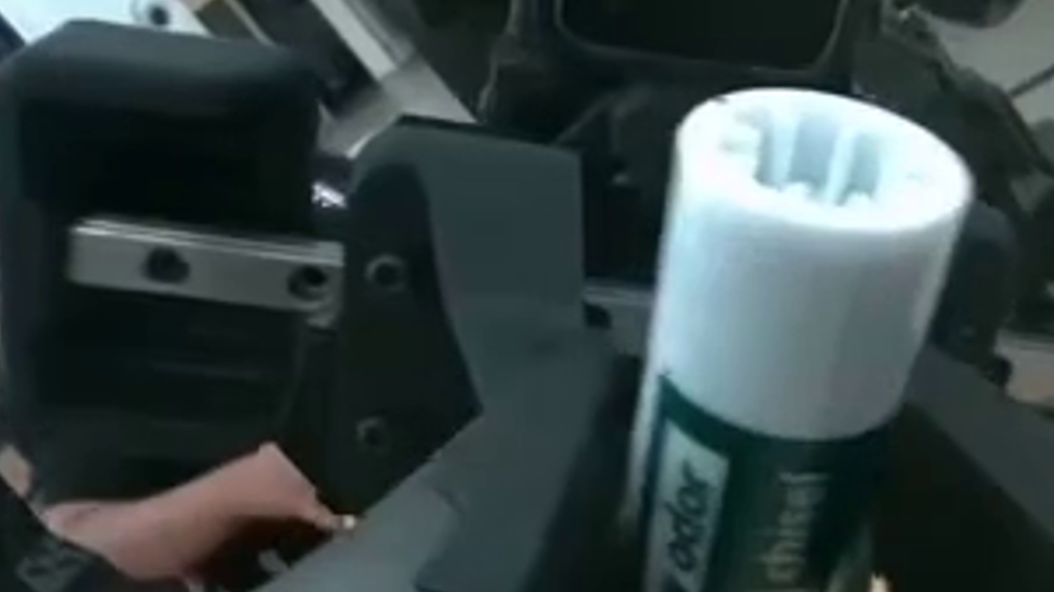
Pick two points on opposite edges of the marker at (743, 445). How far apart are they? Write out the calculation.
True size ≈ 1.7 cm
Edge pixels: (634, 429), (877, 465)
Size in the image = sqrt((877 - 634)^2 + (465 - 429)^2) = 246 px
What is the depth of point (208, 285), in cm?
16.6
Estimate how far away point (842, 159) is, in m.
0.079
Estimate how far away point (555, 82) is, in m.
0.179
